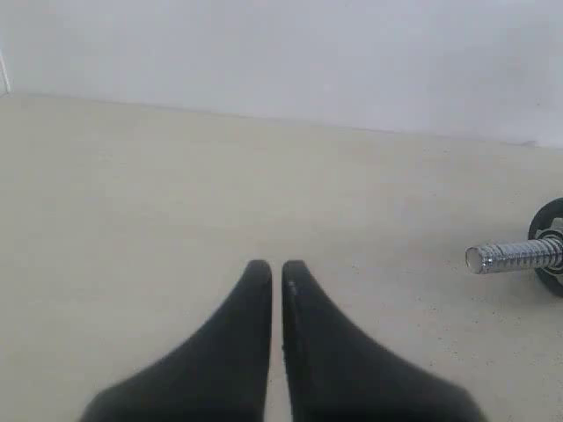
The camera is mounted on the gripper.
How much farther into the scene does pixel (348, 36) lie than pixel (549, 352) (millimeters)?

259 mm

